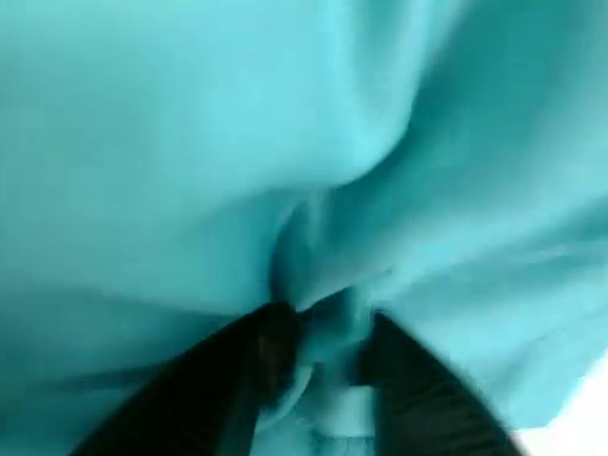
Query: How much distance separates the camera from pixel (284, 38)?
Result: 0.10m
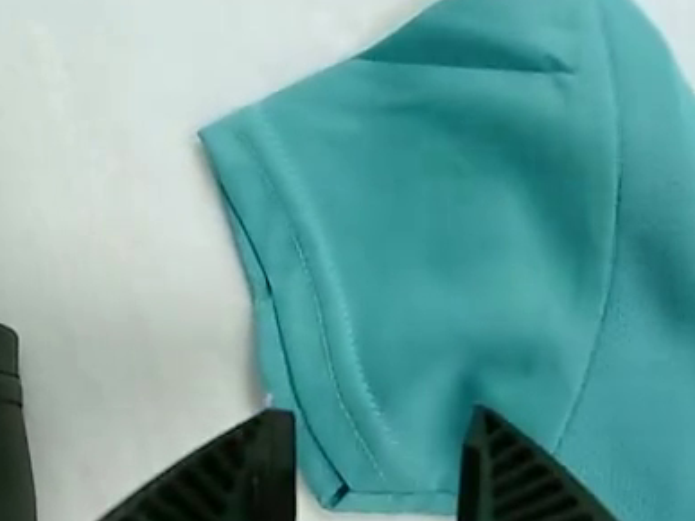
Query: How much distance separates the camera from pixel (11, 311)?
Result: 0.22m
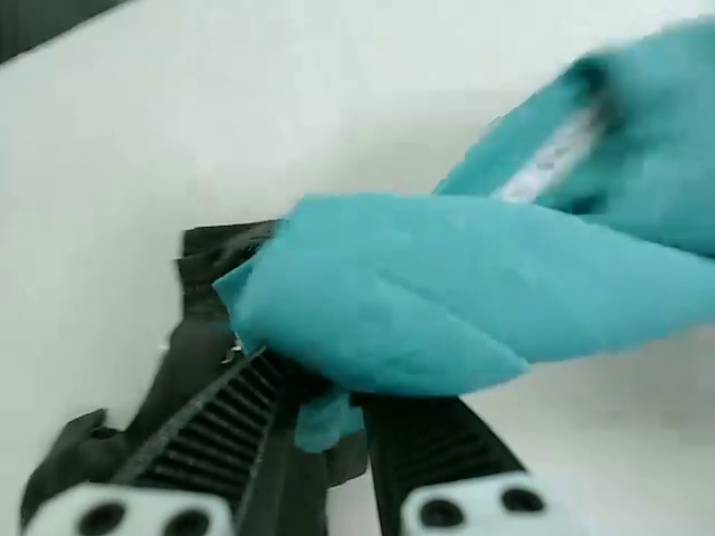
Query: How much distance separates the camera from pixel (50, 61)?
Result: 0.40m
